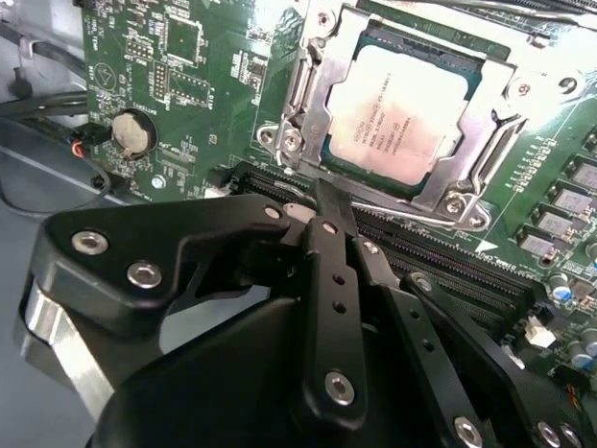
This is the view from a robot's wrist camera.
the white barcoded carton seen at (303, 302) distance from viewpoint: Not in view
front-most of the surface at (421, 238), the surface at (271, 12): The surface at (271, 12)
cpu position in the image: (403, 114)
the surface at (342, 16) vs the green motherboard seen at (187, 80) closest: The surface at (342, 16)
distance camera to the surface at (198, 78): 6.4 inches
